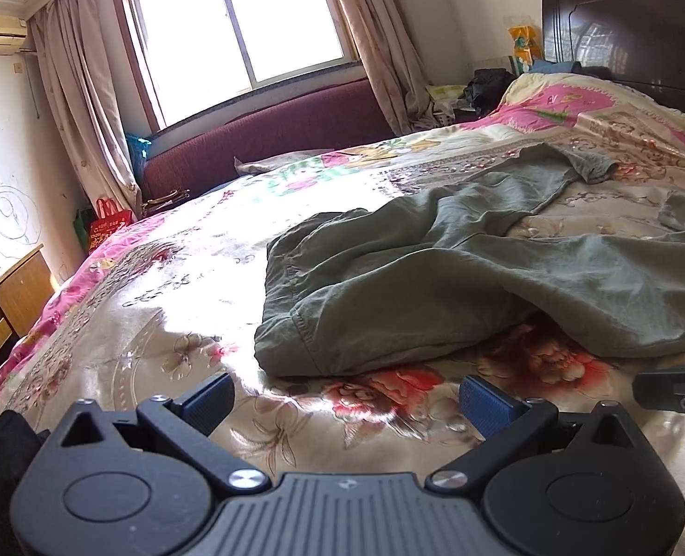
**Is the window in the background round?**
No, it is rectangular.

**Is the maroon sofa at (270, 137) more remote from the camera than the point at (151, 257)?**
yes

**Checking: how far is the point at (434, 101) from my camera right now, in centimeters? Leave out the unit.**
187

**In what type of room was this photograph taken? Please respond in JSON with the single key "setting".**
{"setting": "bedroom"}

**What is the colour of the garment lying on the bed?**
The garment is greyish green.

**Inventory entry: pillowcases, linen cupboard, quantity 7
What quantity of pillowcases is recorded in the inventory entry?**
The recorded quantity of pillowcases is 7.

